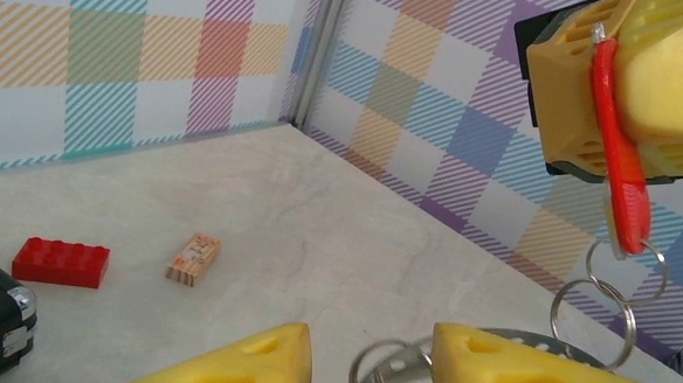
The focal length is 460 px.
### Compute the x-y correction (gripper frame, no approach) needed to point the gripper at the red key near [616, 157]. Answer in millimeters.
Right 51 mm / up 34 mm.

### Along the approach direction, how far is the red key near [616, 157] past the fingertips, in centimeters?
1.9 cm.

